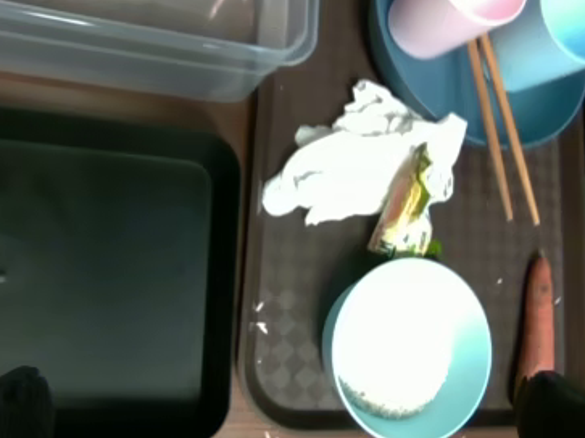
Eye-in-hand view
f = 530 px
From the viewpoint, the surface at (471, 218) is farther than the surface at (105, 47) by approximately 15.7 cm.
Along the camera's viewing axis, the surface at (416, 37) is 39.8 cm out.
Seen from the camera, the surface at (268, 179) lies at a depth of 37.3 cm.
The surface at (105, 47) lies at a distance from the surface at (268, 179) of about 14.4 cm.
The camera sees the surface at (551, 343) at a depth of 41.2 cm.
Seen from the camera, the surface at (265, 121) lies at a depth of 37.8 cm.
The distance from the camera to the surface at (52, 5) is 34.1 cm.
